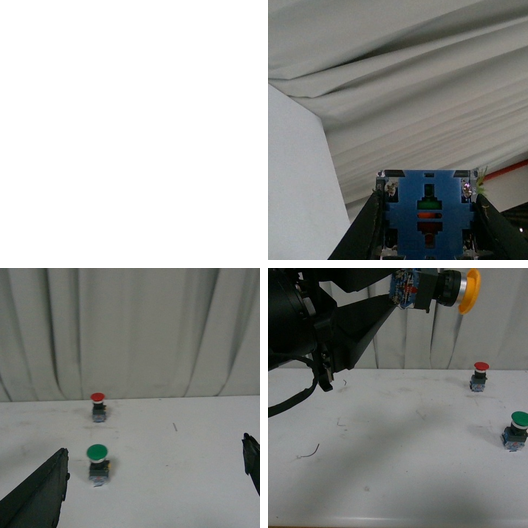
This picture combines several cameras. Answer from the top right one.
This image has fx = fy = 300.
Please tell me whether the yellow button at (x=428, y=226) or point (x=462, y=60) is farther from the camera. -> point (x=462, y=60)
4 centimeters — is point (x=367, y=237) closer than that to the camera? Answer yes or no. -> no
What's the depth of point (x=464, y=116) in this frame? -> 109.0 centimeters
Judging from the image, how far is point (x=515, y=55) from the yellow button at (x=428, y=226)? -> 87.1 centimeters
